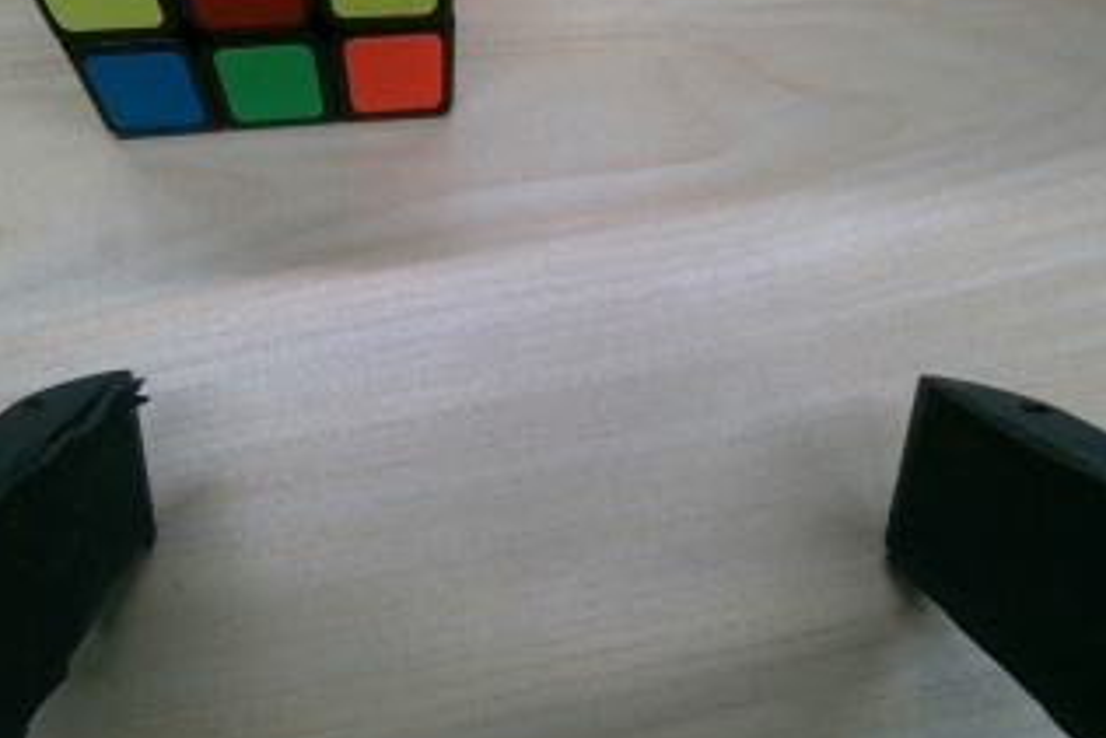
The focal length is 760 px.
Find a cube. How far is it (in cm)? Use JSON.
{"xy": [243, 33], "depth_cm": 10.6}
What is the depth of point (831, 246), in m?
0.115
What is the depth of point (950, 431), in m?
0.076
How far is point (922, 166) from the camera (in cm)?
12.2
